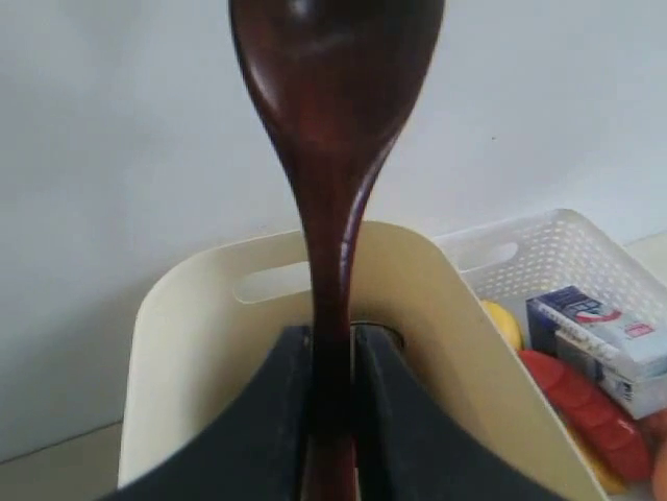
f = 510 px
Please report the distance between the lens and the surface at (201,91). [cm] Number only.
25.6

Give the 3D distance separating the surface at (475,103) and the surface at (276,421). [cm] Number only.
28.5

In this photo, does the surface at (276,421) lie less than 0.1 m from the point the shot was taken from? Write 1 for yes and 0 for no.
1

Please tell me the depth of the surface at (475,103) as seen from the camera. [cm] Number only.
32.2

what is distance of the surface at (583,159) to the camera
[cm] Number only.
39.1

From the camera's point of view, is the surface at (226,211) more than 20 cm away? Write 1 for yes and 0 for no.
1

